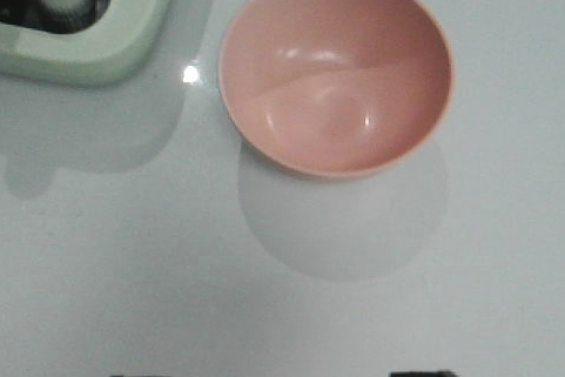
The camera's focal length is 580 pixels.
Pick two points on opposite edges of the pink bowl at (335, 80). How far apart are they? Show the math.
Real span ≈ 13.1 cm
Edge pixels: (220, 84), (450, 84)
Apparent span = 450 - 220 = 230 px
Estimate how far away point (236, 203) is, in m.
0.372
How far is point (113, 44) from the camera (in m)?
0.331
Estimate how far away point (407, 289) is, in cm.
36.1
